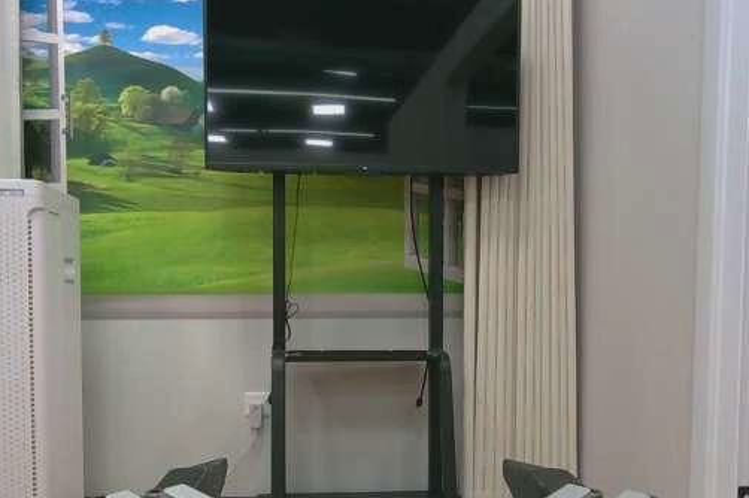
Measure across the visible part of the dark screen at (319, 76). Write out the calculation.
Physical size ≈ 95.7 cm
Edge pixels: (204, 74), (517, 81)
Size in the image = √((517 − 204)² + (81 − 74)²) = 313 px
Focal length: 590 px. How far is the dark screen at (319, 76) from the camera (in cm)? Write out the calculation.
Depth = focal length × physical size / size in the image = 590 × 95.7 / 313 = 180.4 cm
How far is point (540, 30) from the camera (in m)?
1.871
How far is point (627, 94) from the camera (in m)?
1.648
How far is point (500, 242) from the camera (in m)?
1.914
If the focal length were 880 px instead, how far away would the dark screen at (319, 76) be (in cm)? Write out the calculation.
Depth = focal length × physical size / size in the image = 880 × 95.7 / 313 = 269.1 cm
